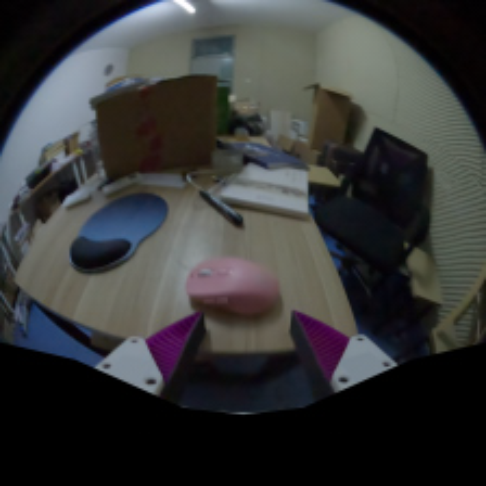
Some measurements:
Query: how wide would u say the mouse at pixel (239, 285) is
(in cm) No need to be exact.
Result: Around 6 cm
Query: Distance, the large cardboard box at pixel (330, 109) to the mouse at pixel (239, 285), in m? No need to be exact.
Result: Around 2.13 m
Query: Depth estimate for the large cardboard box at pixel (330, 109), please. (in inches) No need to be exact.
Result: Around 57 in
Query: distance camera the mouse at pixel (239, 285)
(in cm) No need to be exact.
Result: Around 19 cm
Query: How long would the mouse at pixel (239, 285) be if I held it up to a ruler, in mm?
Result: Around 105 mm
